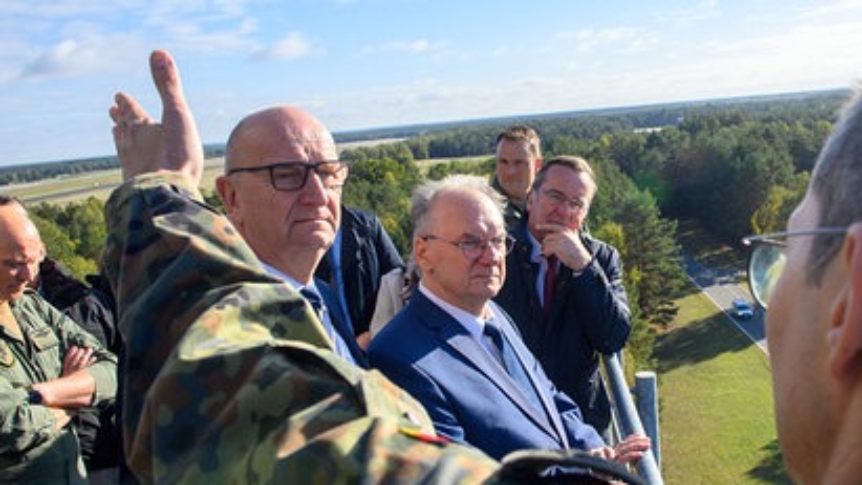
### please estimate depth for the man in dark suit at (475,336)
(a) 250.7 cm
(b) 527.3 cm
(a)

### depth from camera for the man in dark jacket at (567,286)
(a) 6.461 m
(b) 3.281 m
(b)

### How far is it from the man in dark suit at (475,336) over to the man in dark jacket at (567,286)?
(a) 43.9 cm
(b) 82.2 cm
(b)

